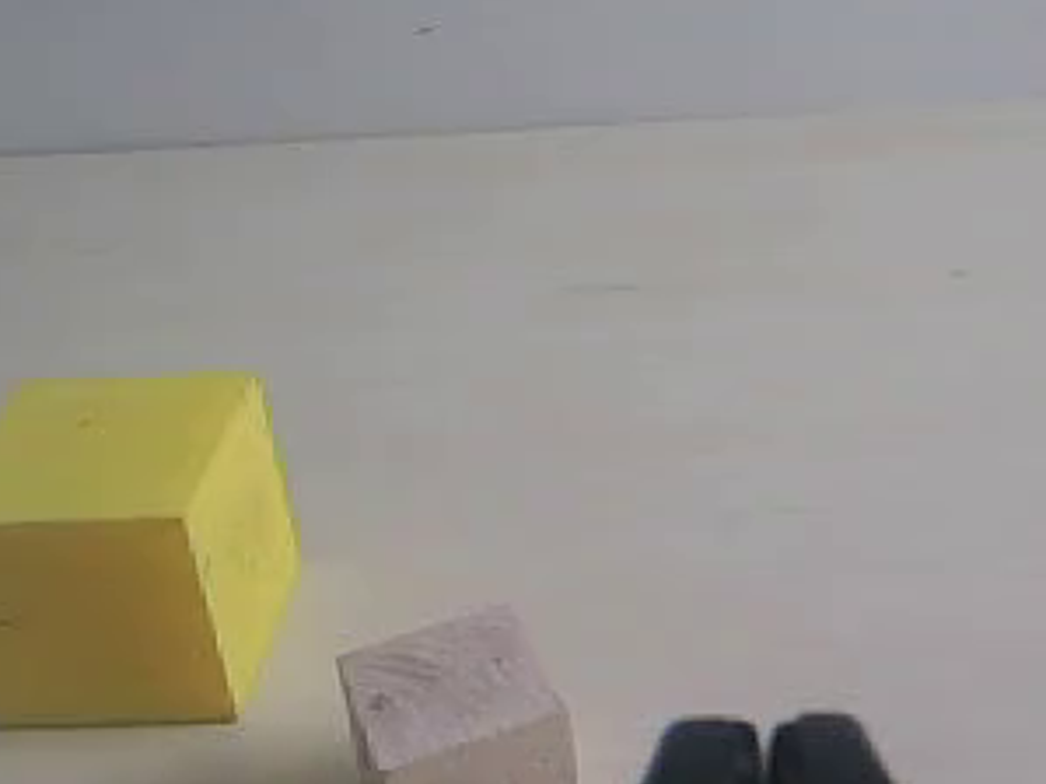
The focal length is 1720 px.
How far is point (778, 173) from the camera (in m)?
0.617
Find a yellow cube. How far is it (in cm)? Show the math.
Pixel: (113, 537)
Endpoints: (102, 378), (111, 721)
Size in pixels = √((111 − 102)² + (721 − 378)²) = 343 px
True size ≈ 8.1 cm
Distance from the camera = focal length × true size ÷ size in pixels = 1720 × 8.1 ÷ 343 = 40.6 cm
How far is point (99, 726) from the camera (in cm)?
38.7
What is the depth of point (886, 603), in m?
0.416
